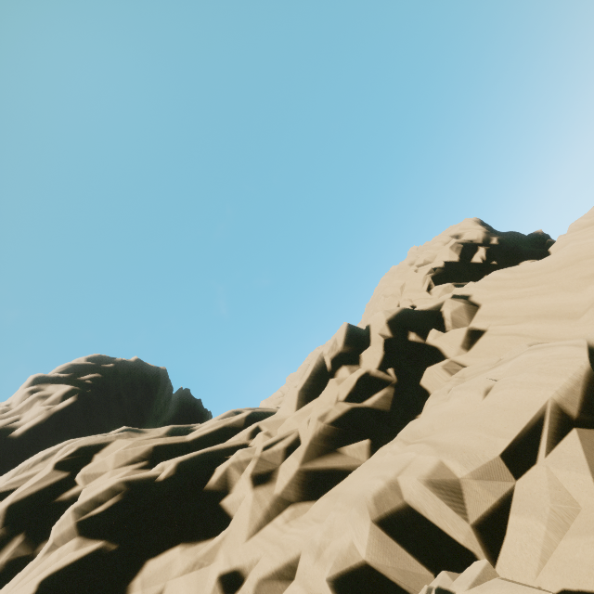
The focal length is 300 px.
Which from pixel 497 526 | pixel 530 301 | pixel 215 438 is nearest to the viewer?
pixel 497 526

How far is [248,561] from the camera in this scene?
22.9 feet

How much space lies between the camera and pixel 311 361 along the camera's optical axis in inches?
551

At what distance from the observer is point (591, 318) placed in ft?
28.1

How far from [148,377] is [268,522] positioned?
43.1m

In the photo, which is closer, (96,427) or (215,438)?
(215,438)

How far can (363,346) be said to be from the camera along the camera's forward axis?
1298cm

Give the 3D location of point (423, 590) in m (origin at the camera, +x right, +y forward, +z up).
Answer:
(1.57, 3.68, -3.64)

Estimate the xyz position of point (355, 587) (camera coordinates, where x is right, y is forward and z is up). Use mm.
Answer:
(1002, 5129, -5009)

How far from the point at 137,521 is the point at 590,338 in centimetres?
1292

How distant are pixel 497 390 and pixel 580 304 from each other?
5.61m

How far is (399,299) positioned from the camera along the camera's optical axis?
59.3 feet

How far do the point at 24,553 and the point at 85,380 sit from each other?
32665 millimetres

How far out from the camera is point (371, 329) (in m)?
13.1

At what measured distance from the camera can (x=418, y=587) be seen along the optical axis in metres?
4.88

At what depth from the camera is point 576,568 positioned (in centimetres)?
375

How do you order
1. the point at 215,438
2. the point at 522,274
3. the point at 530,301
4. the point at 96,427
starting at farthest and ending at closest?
the point at 96,427 > the point at 215,438 > the point at 522,274 > the point at 530,301

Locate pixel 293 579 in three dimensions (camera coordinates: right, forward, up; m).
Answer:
(-0.07, 6.29, -5.99)

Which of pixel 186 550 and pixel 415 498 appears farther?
pixel 186 550

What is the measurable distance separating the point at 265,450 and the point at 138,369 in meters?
41.8

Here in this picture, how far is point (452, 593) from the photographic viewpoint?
371 cm

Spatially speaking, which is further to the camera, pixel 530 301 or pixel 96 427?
pixel 96 427

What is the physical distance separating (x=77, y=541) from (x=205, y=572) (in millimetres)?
4607
